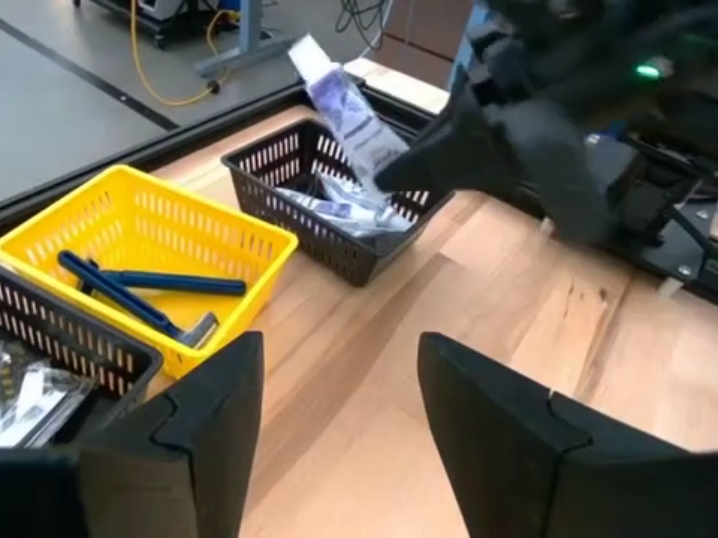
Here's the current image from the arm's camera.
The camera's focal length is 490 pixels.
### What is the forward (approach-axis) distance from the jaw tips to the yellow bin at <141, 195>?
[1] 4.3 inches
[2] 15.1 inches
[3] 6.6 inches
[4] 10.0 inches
4

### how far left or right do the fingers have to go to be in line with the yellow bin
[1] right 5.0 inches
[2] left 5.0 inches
2

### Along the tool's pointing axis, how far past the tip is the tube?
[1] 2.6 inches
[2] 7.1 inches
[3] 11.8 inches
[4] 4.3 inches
2

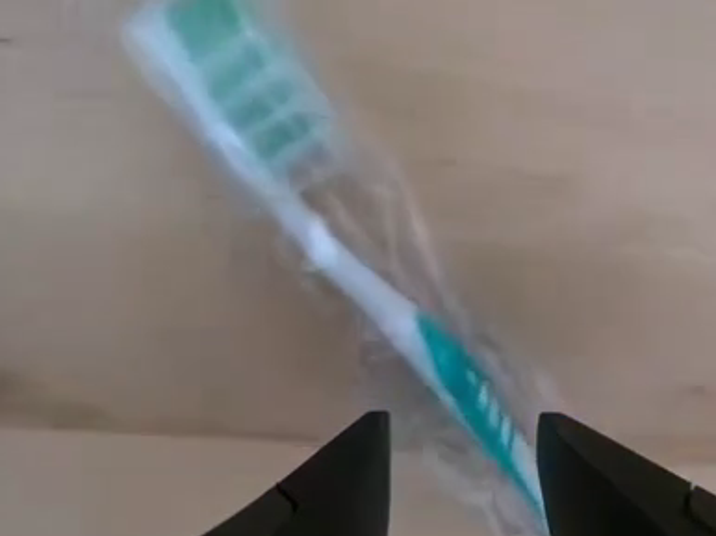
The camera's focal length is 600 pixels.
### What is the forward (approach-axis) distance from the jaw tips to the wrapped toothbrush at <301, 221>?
0.6 inches

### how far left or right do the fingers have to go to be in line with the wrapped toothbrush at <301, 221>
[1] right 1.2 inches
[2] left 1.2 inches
2

